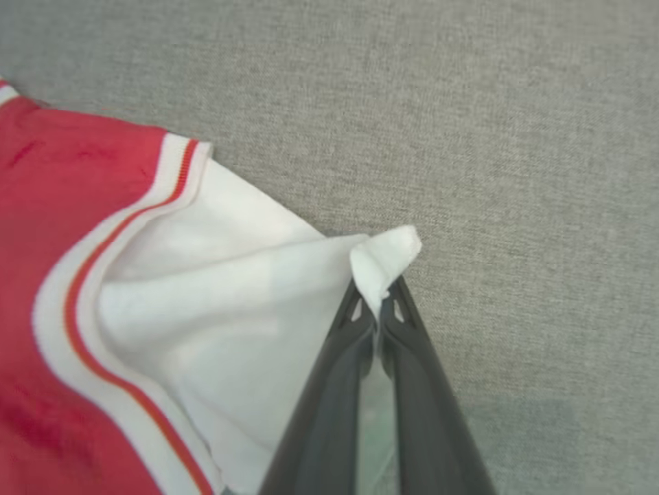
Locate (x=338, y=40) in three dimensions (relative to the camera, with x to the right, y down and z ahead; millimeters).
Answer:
(3, -82, 133)

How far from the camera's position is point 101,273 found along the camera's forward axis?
0.116 m

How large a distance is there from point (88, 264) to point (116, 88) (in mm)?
70

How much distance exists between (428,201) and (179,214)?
90 millimetres

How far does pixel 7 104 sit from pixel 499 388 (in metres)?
0.210

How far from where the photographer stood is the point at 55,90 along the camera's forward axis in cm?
13.8

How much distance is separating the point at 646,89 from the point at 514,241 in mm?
89

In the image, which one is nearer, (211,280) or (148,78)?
(211,280)

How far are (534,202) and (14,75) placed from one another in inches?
8.34

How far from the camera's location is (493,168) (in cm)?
12.4

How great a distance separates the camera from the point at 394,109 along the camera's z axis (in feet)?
0.421

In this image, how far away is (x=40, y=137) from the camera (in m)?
0.126

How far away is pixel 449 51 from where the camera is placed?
129mm

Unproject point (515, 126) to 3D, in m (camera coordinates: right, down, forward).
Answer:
(0.073, -0.048, 0.125)

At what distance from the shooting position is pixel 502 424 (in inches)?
4.70

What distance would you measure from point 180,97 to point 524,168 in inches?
5.35

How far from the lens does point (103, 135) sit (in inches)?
4.93

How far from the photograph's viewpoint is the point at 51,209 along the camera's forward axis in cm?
12.2

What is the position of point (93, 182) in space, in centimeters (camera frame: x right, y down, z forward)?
(-8.2, -2.3, 12.3)
